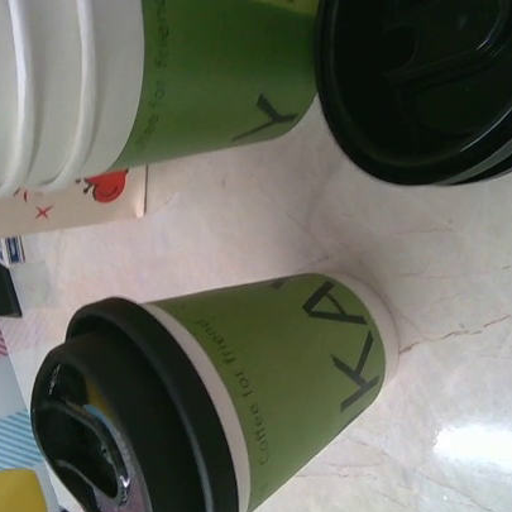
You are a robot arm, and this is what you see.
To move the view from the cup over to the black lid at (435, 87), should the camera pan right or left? right
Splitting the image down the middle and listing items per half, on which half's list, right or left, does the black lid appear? right
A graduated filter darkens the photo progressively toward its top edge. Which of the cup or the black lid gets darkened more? the black lid
